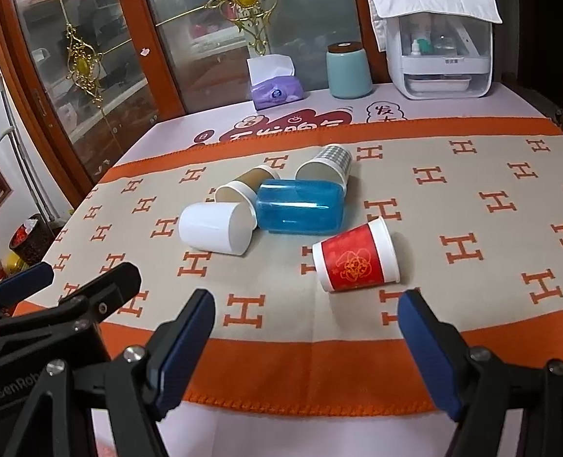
How far away does point column 537, row 164 sit from the point where this was shot? No need to be exact.
0.36 metres

Work out which of point column 120, row 165 and point column 83, row 317 is closer to the camera.
point column 83, row 317

What's the as-the-crow-flies distance from point column 537, row 164 to point column 83, row 317? No need to be exact.
0.59 metres

Is point column 150, row 282 at less than 0.2 metres from the camera? Return a boolean.
false

Estimate how far from the lens point column 461, row 107 is. No need to be exact.
0.54 metres

which of point column 546, row 261 and point column 198, row 325 does the camera see from farther away
point column 546, row 261

